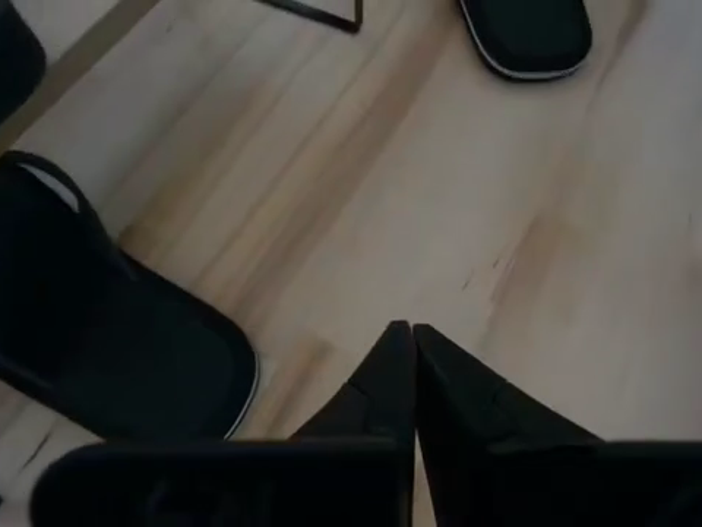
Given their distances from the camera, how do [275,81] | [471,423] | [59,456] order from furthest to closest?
[275,81] > [59,456] > [471,423]

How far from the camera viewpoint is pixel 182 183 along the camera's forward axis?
1.060 feet

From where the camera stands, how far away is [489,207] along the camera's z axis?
0.305 m

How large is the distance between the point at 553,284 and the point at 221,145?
0.239 m

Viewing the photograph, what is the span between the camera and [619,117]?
33.0cm

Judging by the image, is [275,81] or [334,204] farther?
[275,81]

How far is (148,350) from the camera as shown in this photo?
0.273 m

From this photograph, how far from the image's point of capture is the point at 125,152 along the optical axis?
0.336 meters

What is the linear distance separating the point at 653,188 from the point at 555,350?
5.37 inches

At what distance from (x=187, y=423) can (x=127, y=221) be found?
0.140 metres

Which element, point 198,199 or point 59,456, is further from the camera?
point 198,199

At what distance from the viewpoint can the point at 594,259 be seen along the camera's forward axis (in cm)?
28.6

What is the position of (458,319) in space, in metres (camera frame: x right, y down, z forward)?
(0.063, 0.033, 0.274)

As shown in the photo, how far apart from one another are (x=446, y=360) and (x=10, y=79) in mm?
153

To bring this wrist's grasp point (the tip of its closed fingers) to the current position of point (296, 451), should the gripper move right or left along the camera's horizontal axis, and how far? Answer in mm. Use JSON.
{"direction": "left", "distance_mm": 18}

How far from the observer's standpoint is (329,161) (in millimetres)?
325

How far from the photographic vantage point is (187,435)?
0.252 m

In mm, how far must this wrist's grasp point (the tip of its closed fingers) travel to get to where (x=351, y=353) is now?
164

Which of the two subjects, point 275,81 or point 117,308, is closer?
point 117,308

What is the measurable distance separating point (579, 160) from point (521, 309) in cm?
11.9

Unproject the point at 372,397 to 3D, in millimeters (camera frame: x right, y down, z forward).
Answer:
(3, 20, 69)

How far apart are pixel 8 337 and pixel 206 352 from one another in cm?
11.9

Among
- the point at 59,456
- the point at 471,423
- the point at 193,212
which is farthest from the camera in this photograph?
the point at 193,212

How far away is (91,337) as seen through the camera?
277 mm

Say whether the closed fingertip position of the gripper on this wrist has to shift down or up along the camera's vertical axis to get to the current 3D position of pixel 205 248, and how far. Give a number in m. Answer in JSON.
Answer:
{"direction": "up", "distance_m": 0.030}

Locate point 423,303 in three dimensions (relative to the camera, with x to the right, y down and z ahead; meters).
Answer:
(0.043, 0.024, 0.280)

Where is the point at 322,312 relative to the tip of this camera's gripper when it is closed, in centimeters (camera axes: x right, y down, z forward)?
(-3.1, 0.9, 17.1)
